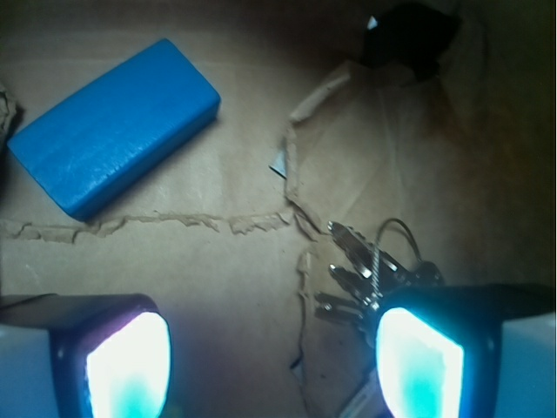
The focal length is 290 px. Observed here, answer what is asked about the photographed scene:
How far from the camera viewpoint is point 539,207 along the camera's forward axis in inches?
3.70

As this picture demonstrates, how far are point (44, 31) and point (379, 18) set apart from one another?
0.134m

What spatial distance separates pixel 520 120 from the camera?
8.7 cm

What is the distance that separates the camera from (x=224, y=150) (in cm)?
11.3

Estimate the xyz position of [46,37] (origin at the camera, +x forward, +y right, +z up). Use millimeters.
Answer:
(95, -80, 64)

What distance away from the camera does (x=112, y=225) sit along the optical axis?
0.316 ft

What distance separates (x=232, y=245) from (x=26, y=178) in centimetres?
7.3

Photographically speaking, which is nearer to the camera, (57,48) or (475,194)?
(57,48)

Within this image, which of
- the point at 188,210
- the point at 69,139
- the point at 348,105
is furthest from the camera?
the point at 348,105

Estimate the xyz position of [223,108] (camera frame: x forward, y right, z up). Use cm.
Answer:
(11.5, -1.7, 4.2)

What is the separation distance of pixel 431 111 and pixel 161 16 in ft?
0.392

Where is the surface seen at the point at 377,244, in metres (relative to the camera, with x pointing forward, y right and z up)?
(0.124, 0.049, -0.014)

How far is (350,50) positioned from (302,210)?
80 millimetres

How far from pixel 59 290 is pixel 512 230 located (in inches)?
6.42

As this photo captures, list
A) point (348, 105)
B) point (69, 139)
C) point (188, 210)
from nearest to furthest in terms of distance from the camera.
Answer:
point (69, 139), point (188, 210), point (348, 105)

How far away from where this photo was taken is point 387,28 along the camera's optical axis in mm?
116

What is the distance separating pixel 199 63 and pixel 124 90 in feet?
0.123

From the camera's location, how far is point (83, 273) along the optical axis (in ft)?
0.299

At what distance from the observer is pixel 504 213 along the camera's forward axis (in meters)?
0.106

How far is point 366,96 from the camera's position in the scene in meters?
0.130

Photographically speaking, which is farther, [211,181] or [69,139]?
[211,181]

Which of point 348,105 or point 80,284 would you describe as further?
point 348,105

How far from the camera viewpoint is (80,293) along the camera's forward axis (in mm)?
90
